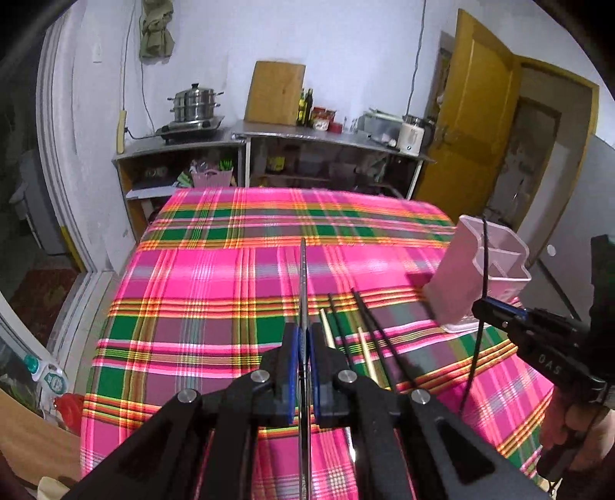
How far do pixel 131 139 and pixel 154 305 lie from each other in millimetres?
1340

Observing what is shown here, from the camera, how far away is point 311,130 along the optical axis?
1.23 metres

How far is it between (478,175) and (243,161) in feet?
5.83

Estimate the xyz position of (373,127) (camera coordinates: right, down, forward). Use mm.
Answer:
(445, -918, 1289)

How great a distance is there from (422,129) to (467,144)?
1.706 ft

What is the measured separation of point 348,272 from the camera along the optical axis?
360 mm

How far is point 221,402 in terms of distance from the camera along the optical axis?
64mm

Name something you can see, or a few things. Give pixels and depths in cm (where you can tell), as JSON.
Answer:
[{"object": "pink plaid tablecloth", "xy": [215, 277], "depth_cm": 31.7}, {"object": "thin silver metal utensil", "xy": [303, 277]}]

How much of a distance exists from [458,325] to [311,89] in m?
1.54

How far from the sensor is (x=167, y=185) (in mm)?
1127

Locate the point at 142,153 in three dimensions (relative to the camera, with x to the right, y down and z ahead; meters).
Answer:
(-0.817, -0.581, 0.875)

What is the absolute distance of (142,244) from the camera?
0.35 metres

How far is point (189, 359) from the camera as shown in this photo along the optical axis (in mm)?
224

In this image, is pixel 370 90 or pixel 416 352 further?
pixel 370 90

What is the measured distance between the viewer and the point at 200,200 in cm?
48.2

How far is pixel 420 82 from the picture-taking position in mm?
1197

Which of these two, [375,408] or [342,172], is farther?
[342,172]

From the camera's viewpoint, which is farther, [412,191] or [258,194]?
[412,191]
